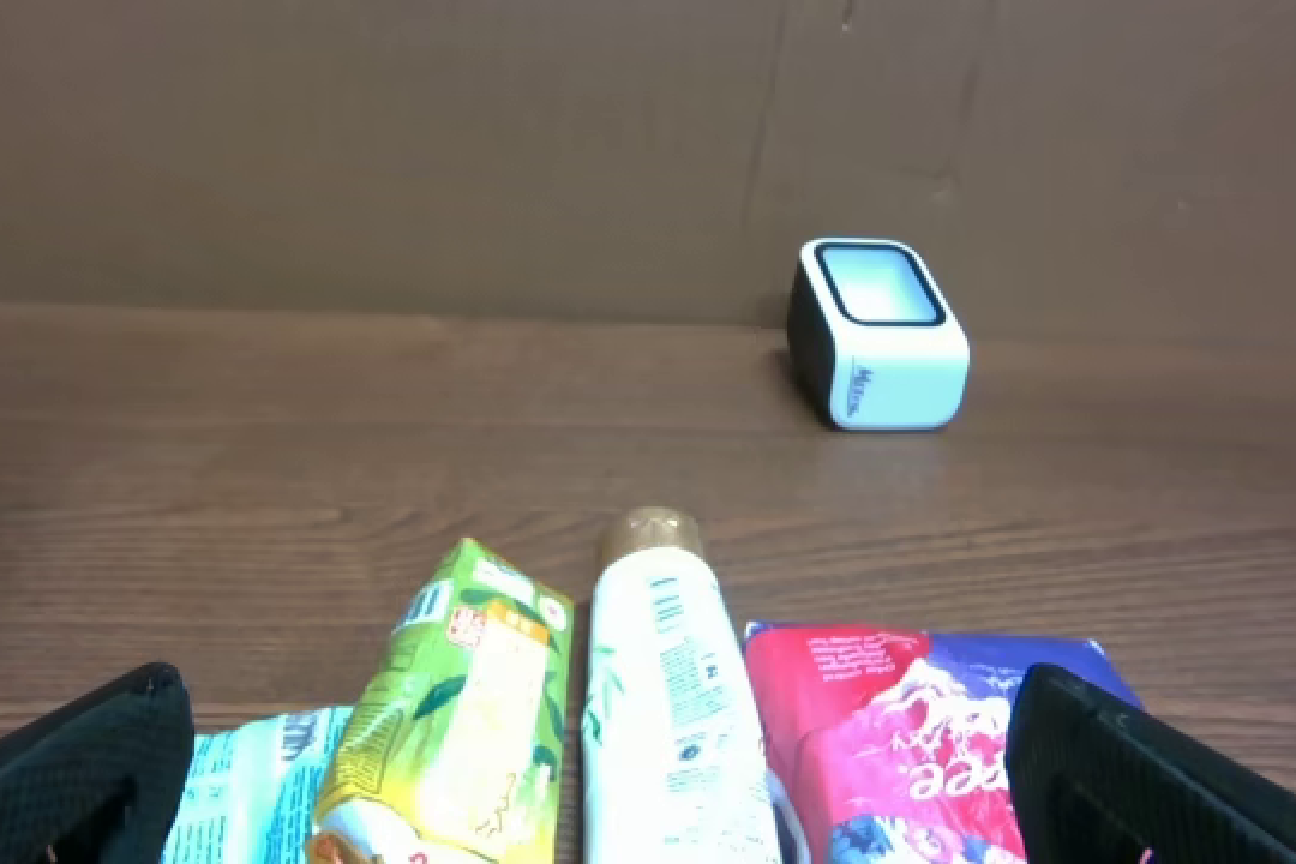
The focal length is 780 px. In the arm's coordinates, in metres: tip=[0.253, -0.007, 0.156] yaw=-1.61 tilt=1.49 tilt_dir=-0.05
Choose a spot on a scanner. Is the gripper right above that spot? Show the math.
Scanner: at (879, 334)
Spot straight below the gripper: below the picture
Gap right in the picture ≈ 0.188 m
Gap up in the picture ≈ 0.379 m
Picture right, in the arm's axes = (cos(yaw), sin(yaw)) = (cos(-1.61), sin(-1.61)) = (-0.039, -0.999)
Picture up, in the arm's axes = (-sin(yaw), cos(yaw)) = (0.999, -0.039)
Move = gap right × picture right + gap up × picture up = 0.188 × (-0.039, -0.999) + 0.379 × (0.999, -0.039) = (0.371, -0.203) m
New position = tip + move = (0.253, -0.007) + (0.371, -0.203) = (0.624, -0.210) m
Distance to move = √(0.371² + (-0.203)²) = 0.423 m
Lined up (within 0.02 m)? 0.423 ≥ 0.02, so no
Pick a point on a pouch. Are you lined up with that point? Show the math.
Pouch: at (469, 718)
Spot straight below the gripper: below the picture
Gap right in the picture ≈ -0.026 m
Gap up in the picture ≈ 0.097 m
Picture right, in the arm's axes = (cos(yaw), sin(yaw)) = (cos(-1.61), sin(-1.61)) = (-0.039, -0.999)
Picture up, in the arm's axes = (-sin(yaw), cos(yaw)) = (0.999, -0.039)
Move = gap right × picture right + gap up × picture up = -0.026 × (-0.039, -0.999) + 0.097 × (0.999, -0.039) = (0.098, 0.022) m
New position = tip + move = (0.253, -0.007) + (0.098, 0.022) = (0.351, 0.015) m
Distance to move = √(0.098² + 0.022²) = 0.100 m
Lined up (within 0.02 m)? 0.100 ≥ 0.02, so no
